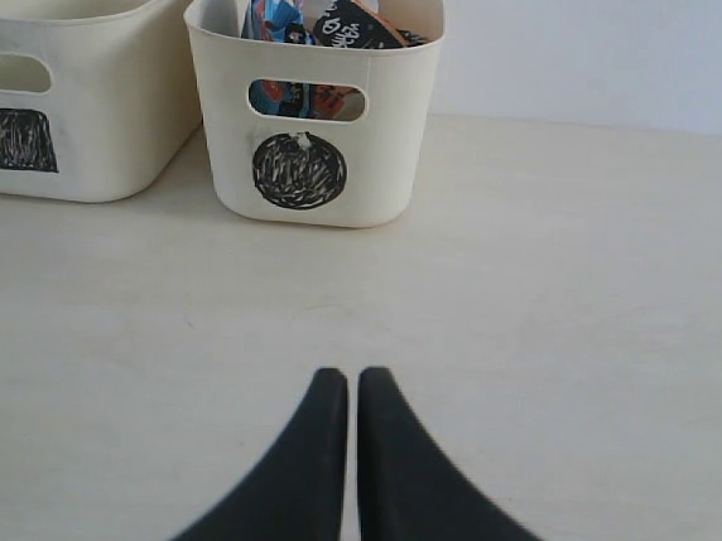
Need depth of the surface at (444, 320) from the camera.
15.8 in.
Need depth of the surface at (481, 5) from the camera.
22.9 in.
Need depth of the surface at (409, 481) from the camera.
3.1 in.
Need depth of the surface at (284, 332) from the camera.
15.2 in.
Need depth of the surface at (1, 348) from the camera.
14.3 in.
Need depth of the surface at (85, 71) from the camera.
16.0 in.
